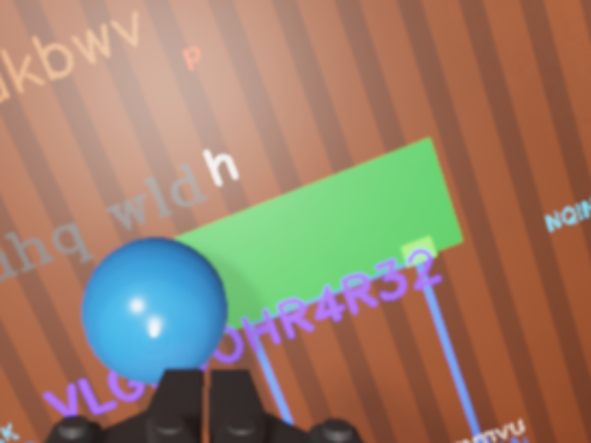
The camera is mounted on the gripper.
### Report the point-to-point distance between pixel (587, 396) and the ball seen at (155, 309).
16.4 centimetres.

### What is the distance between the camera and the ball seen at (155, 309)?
18.2 centimetres.

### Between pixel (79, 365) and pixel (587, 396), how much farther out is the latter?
3.5 centimetres.

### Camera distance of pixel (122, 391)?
23.1 centimetres.

